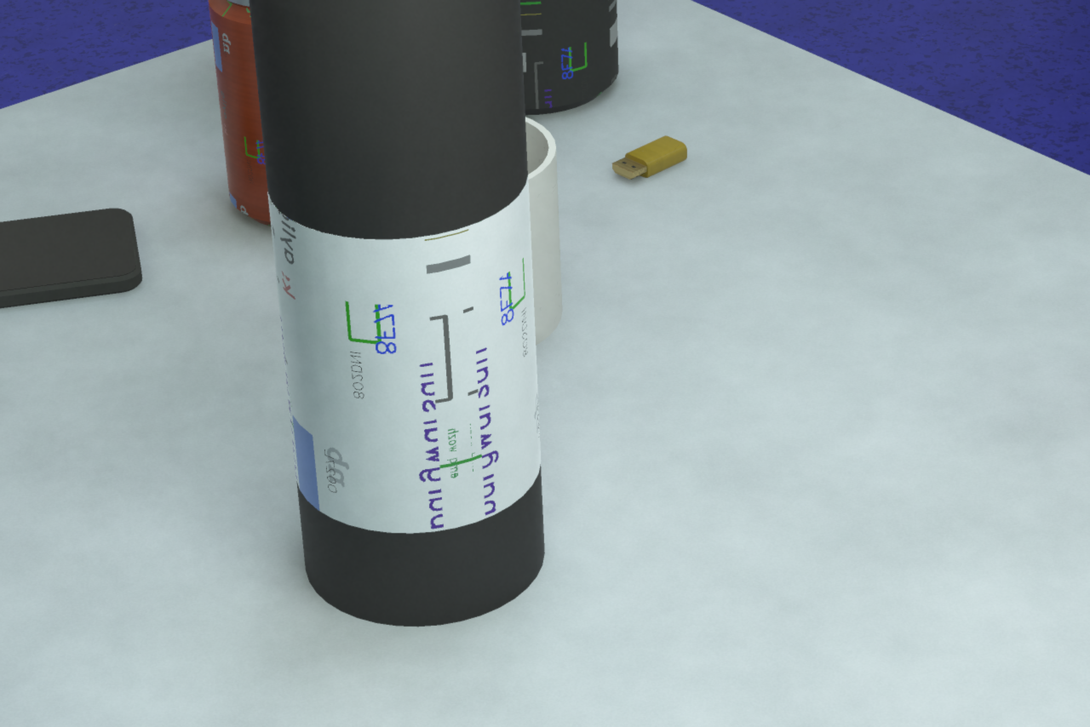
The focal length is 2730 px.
As the crow flies, the plug seen at (x=651, y=158) to point (x=493, y=432) is 34.7 centimetres.
Seen from the camera, the plug seen at (x=651, y=158) lies at a depth of 125.6 centimetres.
The picture puts point (x=521, y=8) at a depth of 128.7 centimetres.
In terms of distance to the camera, between point (x=493, y=432) and point (x=547, y=397) the larger belongs to point (x=547, y=397).
The z-distance from the camera to point (x=381, y=513) is 94.2 centimetres.
